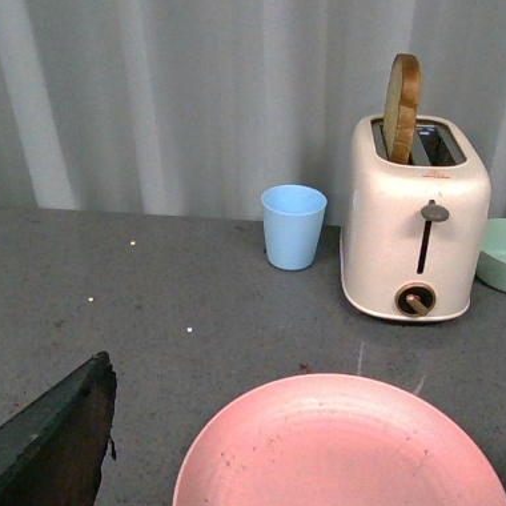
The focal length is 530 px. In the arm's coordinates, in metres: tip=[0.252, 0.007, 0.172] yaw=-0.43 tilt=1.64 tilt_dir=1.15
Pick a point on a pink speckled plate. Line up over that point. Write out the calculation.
Pink speckled plate: at (345, 480)
Spot straight below the gripper: below the image
Gap right in the image ≈ 0.045 m
Gap up in the image ≈ 0.207 m
Image right, in the arm's axes = (cos(yaw), sin(yaw)) = (cos(-0.43), sin(-0.43)) = (0.909, -0.417)
Image up, in the arm's axes = (-sin(yaw), cos(yaw)) = (0.417, 0.909)
Move = gap right · image right + gap up · image up = 0.045 · (0.909, -0.417) + 0.207 · (0.417, 0.909) = (0.127, 0.169) m
Target = tip + move = (0.252, 0.007) + (0.127, 0.169) = (0.379, 0.176) m
Distance to move = √(0.127² + 0.169²) = 0.211 m
Lined up to begin with (within 0.02 m)? 0.211 ≥ 0.02, so no
